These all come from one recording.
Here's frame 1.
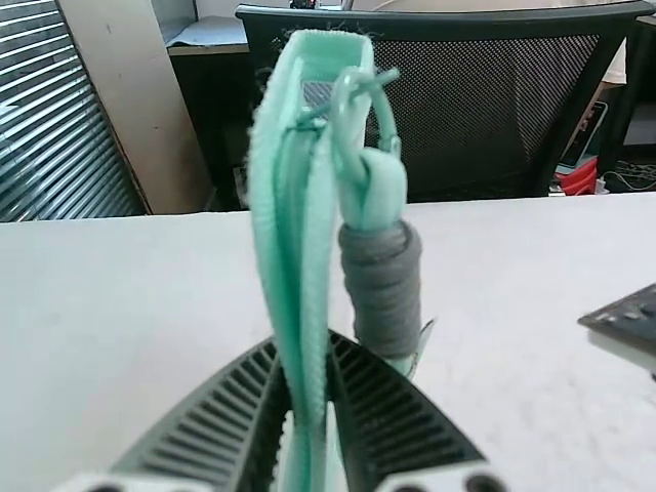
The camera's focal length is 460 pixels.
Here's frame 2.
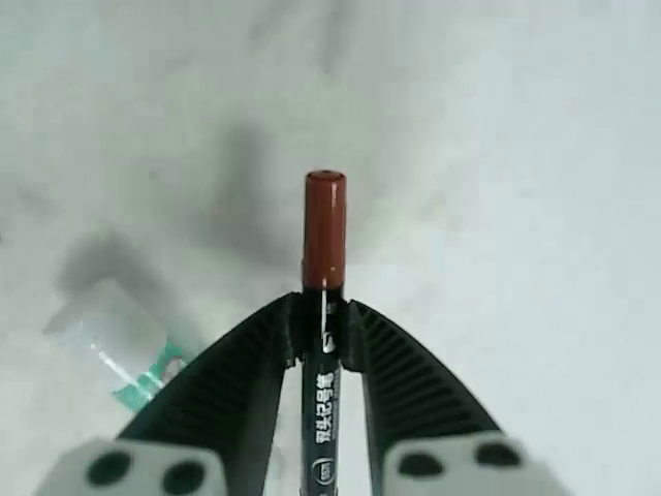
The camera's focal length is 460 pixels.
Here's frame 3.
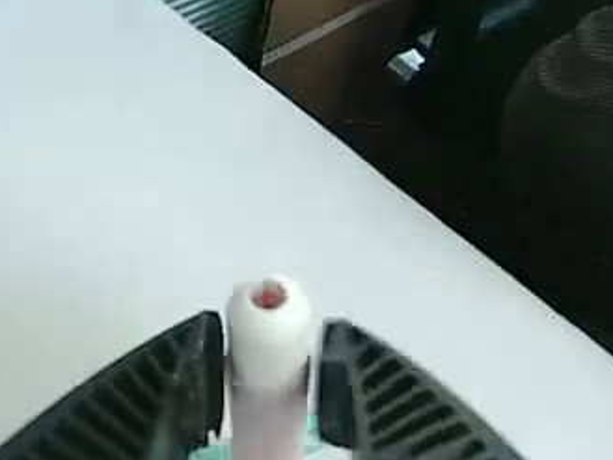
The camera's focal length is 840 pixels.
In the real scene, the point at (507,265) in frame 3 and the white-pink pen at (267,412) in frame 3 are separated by 66 cm, point to point.
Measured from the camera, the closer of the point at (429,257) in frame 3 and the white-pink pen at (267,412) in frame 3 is the white-pink pen at (267,412) in frame 3.
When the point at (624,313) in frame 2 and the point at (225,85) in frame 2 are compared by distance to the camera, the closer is the point at (225,85) in frame 2.
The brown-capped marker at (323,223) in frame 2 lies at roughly 12 cm from the camera.
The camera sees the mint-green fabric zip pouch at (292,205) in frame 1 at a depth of 11 cm.
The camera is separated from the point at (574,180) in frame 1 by 130 cm.
